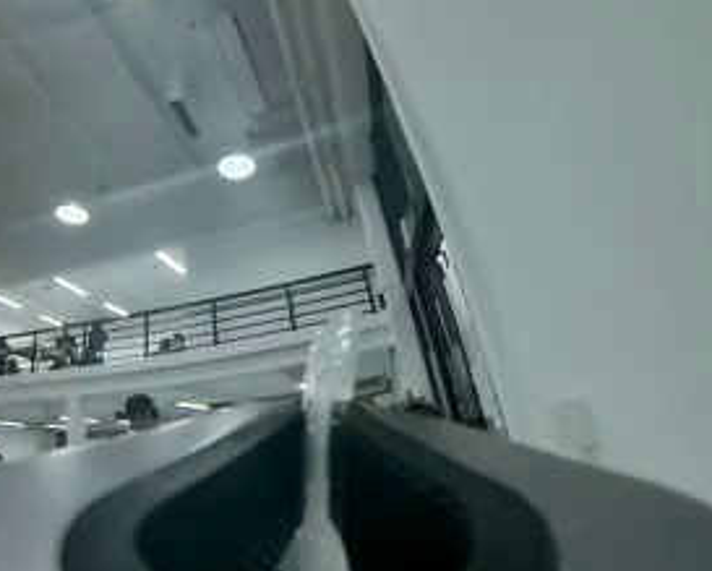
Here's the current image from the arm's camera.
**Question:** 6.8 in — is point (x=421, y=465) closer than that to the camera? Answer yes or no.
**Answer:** Yes

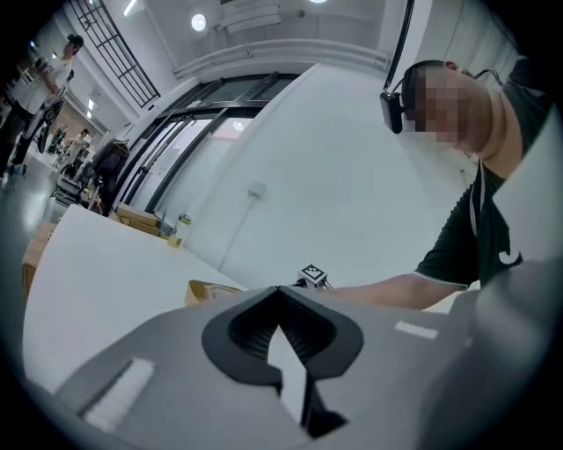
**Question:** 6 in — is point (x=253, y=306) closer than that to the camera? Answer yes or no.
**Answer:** Yes

